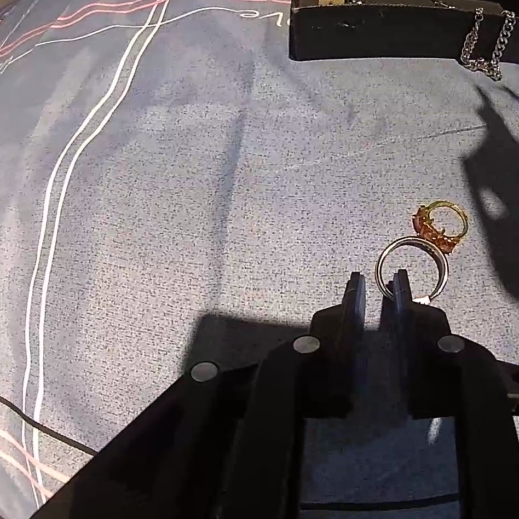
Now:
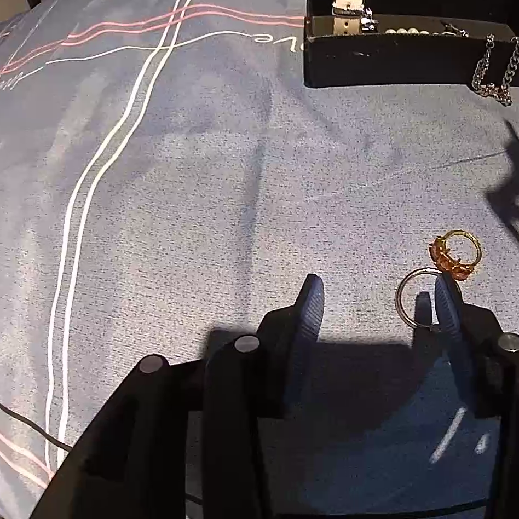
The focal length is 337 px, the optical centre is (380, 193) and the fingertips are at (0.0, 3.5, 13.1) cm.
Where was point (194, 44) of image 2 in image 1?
[180, 20]
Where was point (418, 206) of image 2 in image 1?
[402, 176]
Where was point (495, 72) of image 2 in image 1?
[484, 46]
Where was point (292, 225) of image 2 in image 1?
[269, 194]
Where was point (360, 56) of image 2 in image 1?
[345, 27]
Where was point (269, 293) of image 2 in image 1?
[244, 263]
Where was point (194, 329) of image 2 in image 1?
[166, 301]
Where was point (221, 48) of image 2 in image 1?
[207, 23]
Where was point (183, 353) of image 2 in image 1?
[154, 327]
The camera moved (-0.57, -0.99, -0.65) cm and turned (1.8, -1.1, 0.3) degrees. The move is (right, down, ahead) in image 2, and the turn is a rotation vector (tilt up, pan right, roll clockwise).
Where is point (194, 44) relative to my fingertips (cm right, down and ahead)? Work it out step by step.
Same point in image 1: (180, 20)
Lens distortion: too large to triangulate
Depth by eye ≈ 21.9 cm
Right of the camera ≈ -14.8 cm
Down from the camera ≈ -11.9 cm
Offset = (right, down, depth) - fingertips = (-14.8, -11.9, 21.9) - (0.0, 3.5, 13.1) = (-14.8, -15.4, 8.8) cm
Between the fingers? no
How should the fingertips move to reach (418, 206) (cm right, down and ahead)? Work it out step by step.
Same point in image 1: (402, 176)
Lens distortion: small
Without the rotation = (402, 176) rotated by (-1.8, 1.1, -0.3) degrees = (408, 186)
Parallax in y = 186 - 206 = -20 px
Pixels from centre = 186 - 193 = -7 px
Depth = (focal length × move down - pixels from centre × move ahead) / parallax = (337 × (-0.99) - (-7) × (-0.65)) / (-20) = (-333.63 - 4.55) / (-20) = -338.18 / (-20) = 16.9 cm
Right of the camera = (x - centre x) × depth / focal length = (418 - 380) × 16.9 / 337 = 1.9 cm
Down from the camera = (y - centre y) × depth / focal length = (206 - 193) × 16.9 / 337 = 0.7 cm
Offset = (right, down, depth) - fingertips = (1.9, 0.7, 16.9) - (0.0, 3.5, 13.1) = (1.9, -2.8, 3.8) cm
Between the fingers? no
